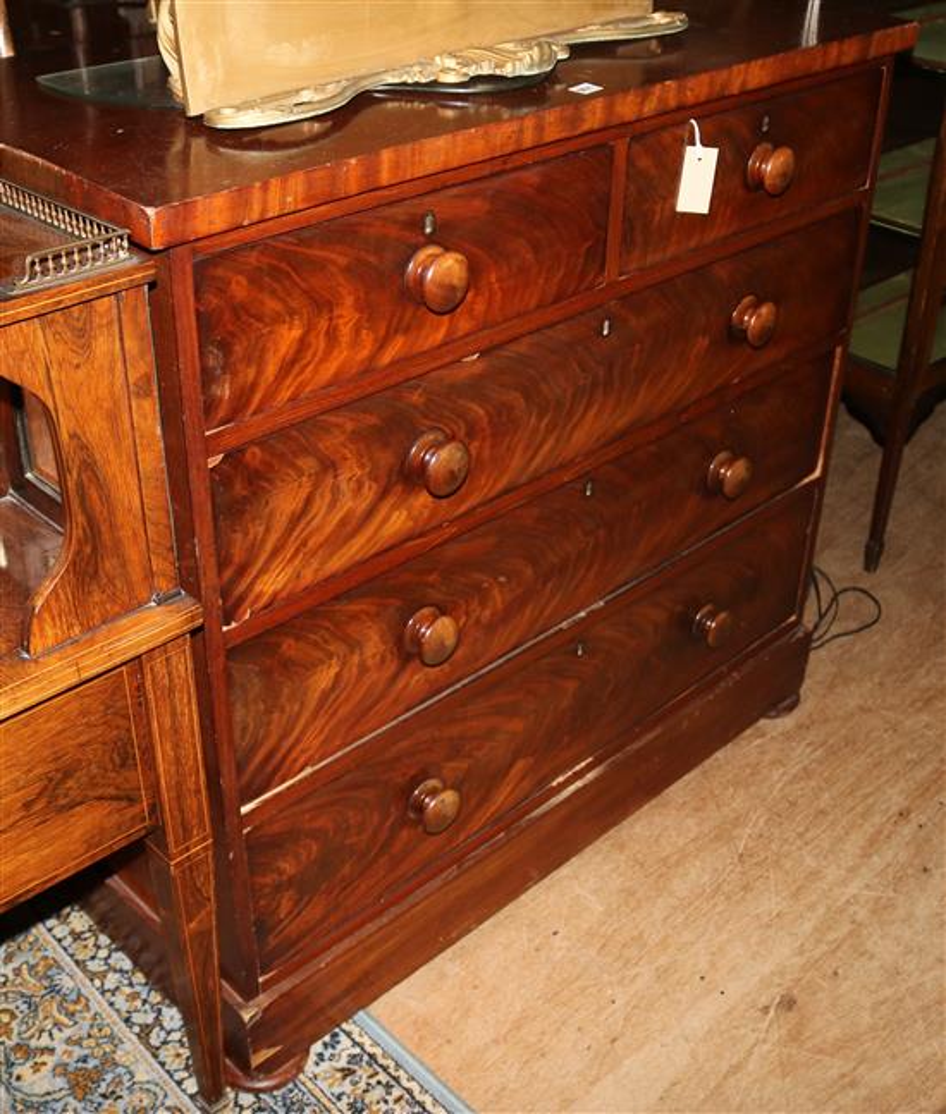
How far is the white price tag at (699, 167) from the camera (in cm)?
151.0
